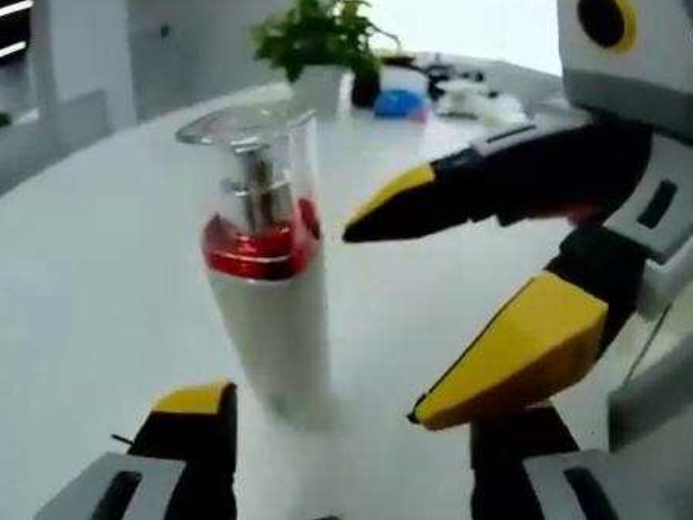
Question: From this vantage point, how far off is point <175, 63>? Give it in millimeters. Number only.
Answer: 2246

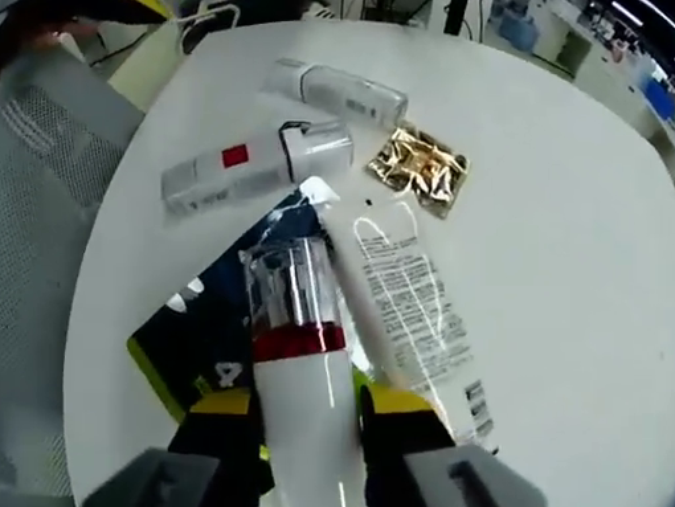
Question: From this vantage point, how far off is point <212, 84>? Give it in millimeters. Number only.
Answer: 229

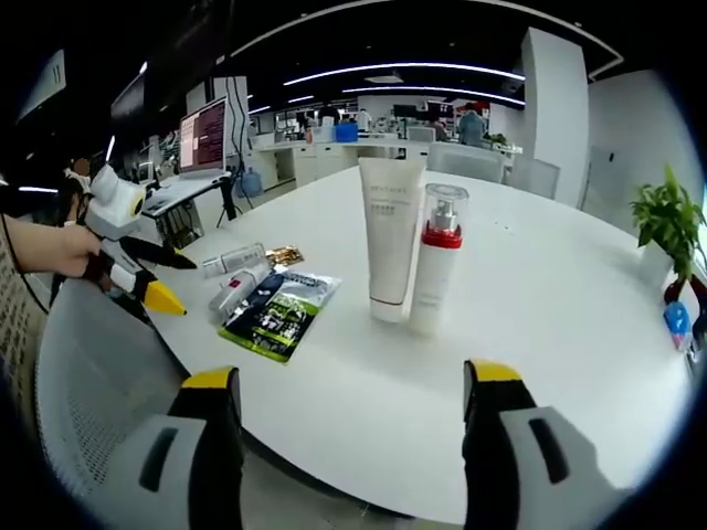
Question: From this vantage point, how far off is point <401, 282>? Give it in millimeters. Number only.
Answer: 243

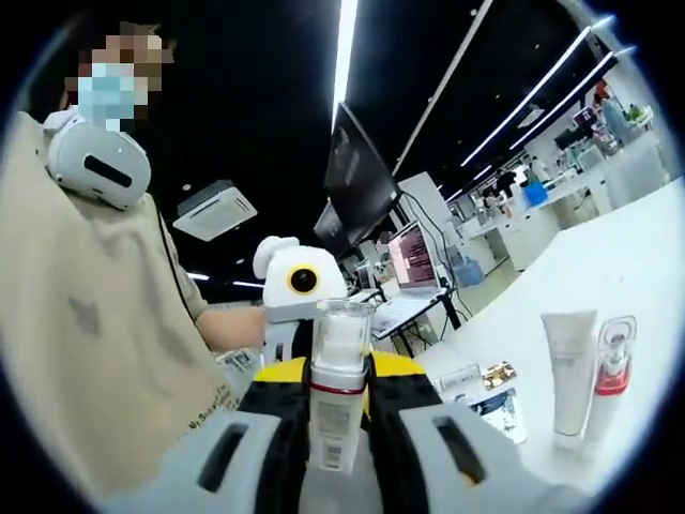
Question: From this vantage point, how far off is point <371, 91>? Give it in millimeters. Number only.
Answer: 2022

